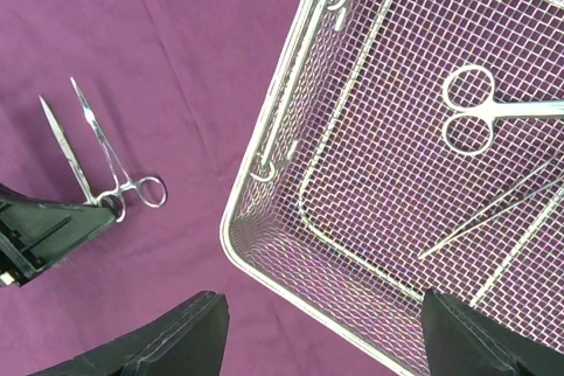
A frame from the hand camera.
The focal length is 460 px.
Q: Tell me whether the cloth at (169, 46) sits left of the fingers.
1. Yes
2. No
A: 1. Yes
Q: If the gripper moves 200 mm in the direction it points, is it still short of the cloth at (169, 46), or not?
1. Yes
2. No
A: 1. Yes
